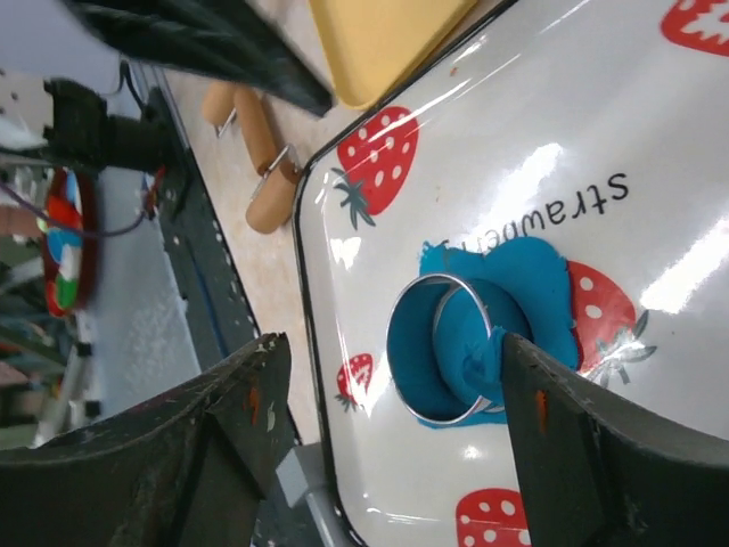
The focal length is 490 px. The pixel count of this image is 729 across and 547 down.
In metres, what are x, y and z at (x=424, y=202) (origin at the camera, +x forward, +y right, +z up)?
(0.286, 0.035, 0.041)

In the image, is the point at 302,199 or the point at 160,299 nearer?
the point at 302,199

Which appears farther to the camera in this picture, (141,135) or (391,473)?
(141,135)

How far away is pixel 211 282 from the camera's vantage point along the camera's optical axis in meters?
0.528

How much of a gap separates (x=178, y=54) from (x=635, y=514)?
0.188 metres

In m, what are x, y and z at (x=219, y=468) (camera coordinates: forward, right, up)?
(0.099, -0.029, -0.039)

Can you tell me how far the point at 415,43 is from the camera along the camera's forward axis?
0.297 meters

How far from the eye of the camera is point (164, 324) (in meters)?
0.625

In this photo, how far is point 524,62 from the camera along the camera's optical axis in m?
0.235

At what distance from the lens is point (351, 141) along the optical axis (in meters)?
0.336

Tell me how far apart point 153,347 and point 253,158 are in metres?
0.360

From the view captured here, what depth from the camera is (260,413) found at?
0.125m

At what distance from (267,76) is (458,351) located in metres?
0.164

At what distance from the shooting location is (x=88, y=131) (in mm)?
557

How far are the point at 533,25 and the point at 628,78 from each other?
0.059 m

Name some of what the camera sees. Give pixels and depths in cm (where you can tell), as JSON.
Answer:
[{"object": "metal ring cutter", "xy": [391, 353]}, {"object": "cookie cutter", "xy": [423, 365], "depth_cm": 26.6}]

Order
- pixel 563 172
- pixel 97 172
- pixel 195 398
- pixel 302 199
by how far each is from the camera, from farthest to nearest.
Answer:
pixel 97 172
pixel 302 199
pixel 563 172
pixel 195 398

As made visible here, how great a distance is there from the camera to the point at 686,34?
17.8 cm
